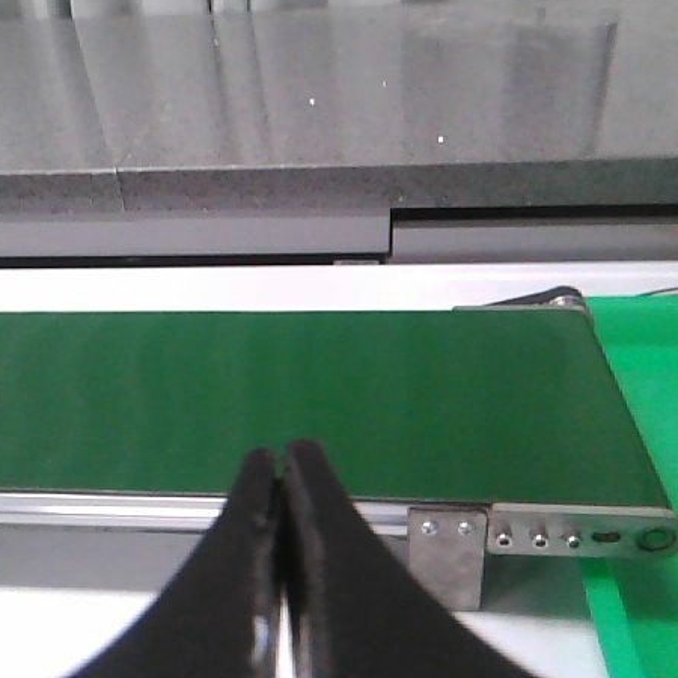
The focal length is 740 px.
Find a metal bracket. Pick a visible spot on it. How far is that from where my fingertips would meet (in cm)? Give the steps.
Where the fingertips would meet: at (294, 502), depth ≈ 11.7 cm
Metal bracket: at (446, 535), depth ≈ 32.8 cm
Forward = object depth - fingertip depth = 32.8 - 11.7 = 21.1 cm
Right of the fingertips ≈ 7.2 cm
Down from the fingertips ≈ 7.2 cm
Total distance = √(forward² + right² + down²) = √(21.1² + 7.2² + 7.2²) = 23.4 cm
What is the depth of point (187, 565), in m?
0.08
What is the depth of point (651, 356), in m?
0.50
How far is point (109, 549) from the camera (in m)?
0.40
